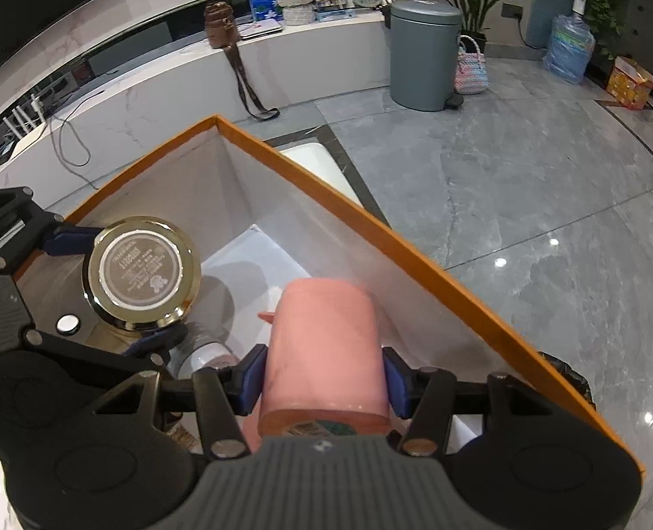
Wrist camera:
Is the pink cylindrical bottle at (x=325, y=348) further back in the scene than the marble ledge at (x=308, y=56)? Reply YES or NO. NO.
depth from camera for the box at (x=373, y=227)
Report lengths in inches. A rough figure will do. 5
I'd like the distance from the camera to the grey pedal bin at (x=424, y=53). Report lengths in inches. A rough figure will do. 35
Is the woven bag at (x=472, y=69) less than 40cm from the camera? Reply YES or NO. NO.
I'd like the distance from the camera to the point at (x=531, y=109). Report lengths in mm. 1091
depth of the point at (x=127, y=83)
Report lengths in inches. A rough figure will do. 35
